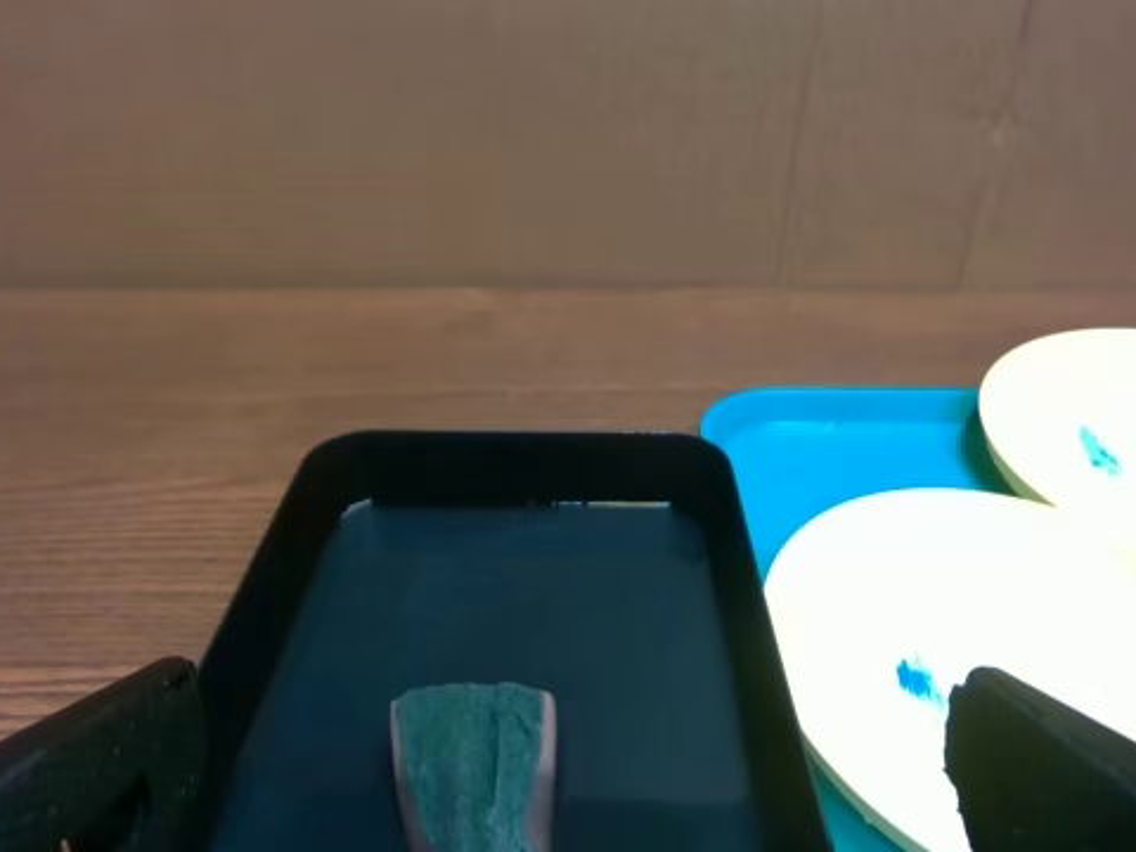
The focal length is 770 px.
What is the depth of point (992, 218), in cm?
58.4
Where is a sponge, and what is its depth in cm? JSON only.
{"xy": [469, 730], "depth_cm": 23.7}
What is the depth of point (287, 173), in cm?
57.4
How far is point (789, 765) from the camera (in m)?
0.231
